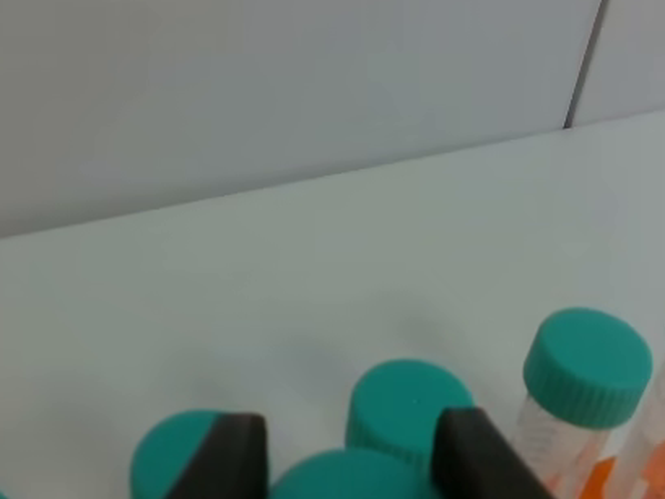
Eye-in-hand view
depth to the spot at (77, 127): 12.0 in
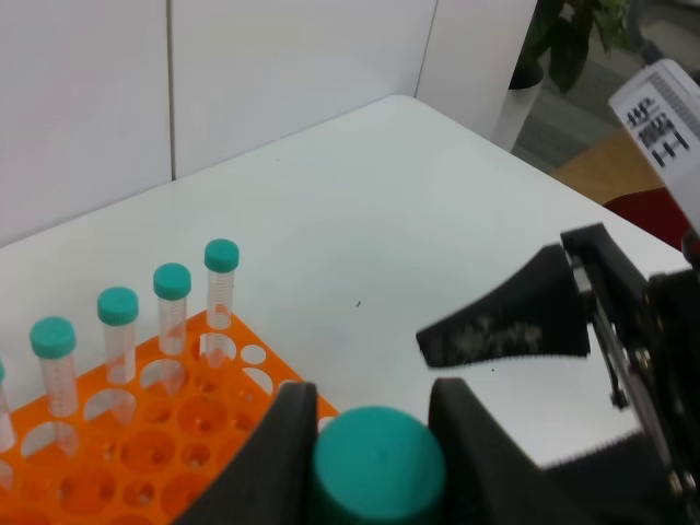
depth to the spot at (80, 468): 13.5 in
